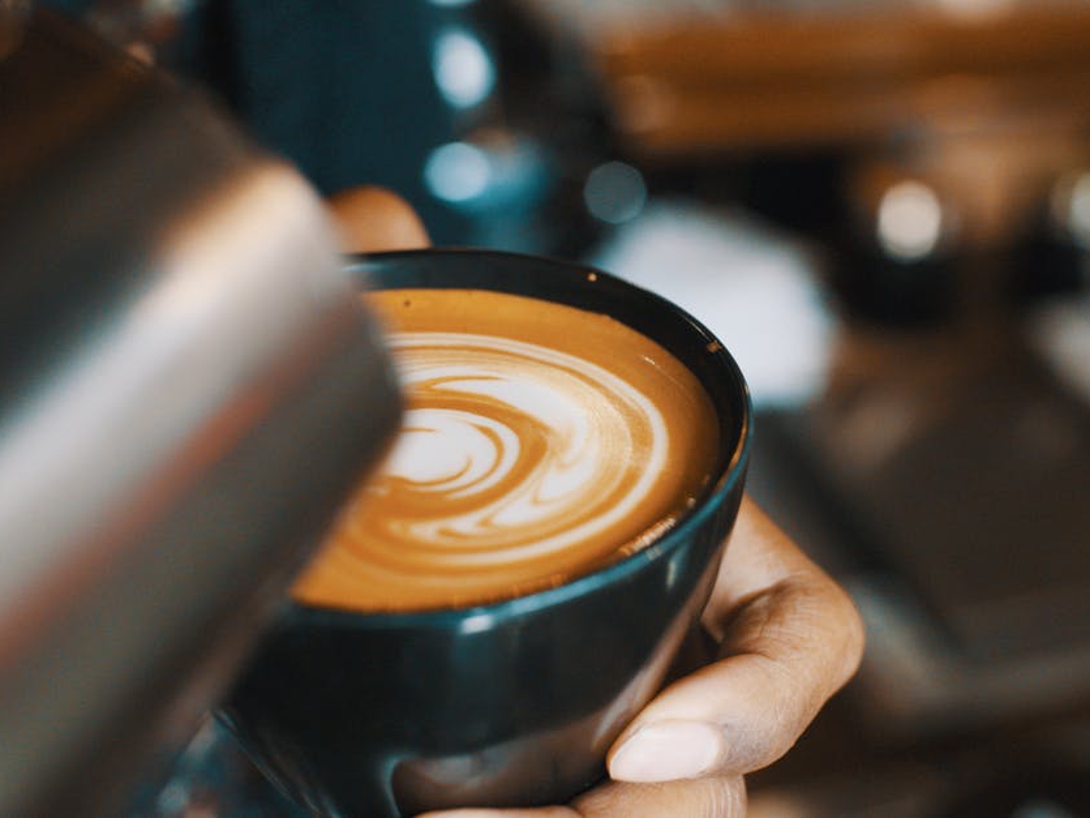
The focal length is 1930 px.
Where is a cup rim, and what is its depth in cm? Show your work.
Position in the image: (630, 561)
Edge pixels: (442, 624), (674, 304)
Span in the image = √((674 - 442)² + (624 - 304)²) = 395 px
True span ≈ 6.4 cm
Distance from the camera = focal length · true span / span in the image = 1930 · 6.4 / 395 = 31.3 cm
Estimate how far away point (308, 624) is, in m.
0.29
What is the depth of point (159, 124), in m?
0.23
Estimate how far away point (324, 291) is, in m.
0.24
